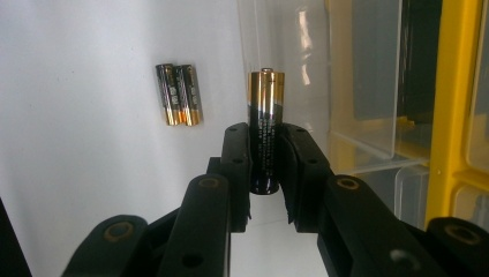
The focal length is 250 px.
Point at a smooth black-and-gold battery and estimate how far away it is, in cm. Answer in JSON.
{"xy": [165, 72], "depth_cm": 19.5}
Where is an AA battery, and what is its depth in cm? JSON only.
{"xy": [183, 70], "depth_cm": 19.7}
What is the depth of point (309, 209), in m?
0.07
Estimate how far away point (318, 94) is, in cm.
23.2
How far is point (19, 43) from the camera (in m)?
0.19
